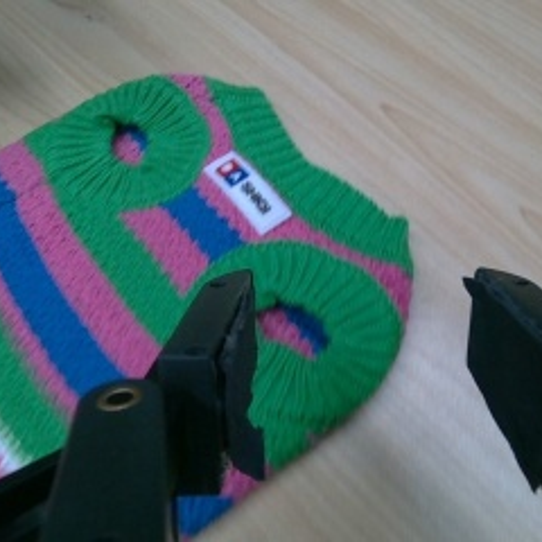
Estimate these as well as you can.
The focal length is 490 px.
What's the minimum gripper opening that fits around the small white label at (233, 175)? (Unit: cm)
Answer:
1.4 cm
